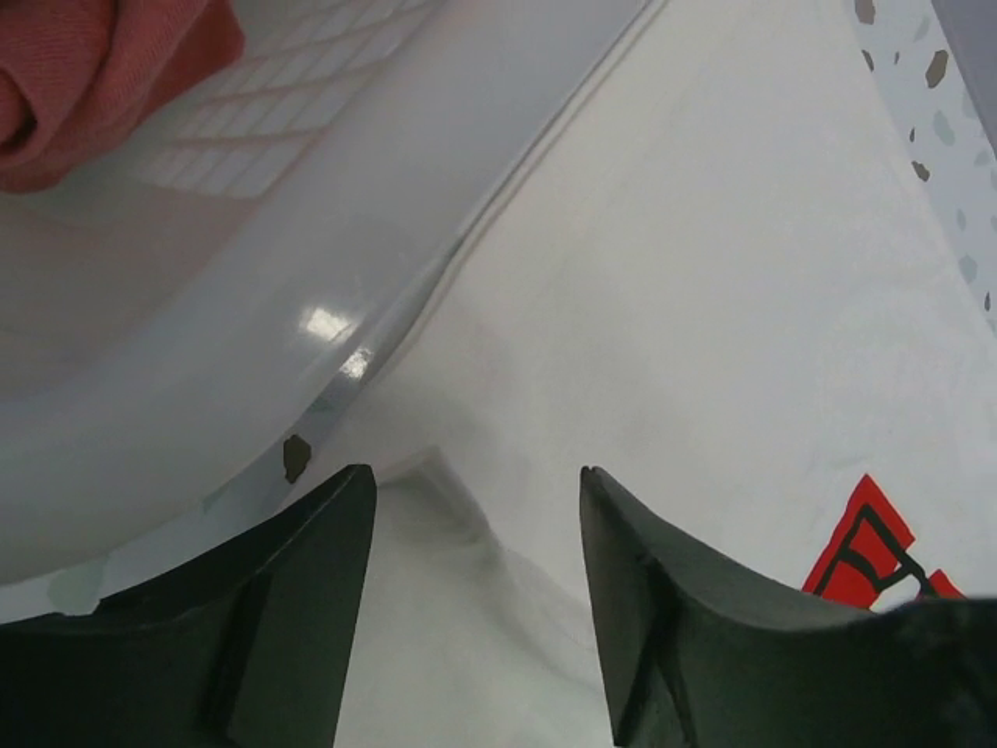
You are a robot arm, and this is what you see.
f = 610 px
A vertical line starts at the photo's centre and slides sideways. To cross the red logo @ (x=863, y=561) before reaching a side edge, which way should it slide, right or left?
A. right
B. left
A
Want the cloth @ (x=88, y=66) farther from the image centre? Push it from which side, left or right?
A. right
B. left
A
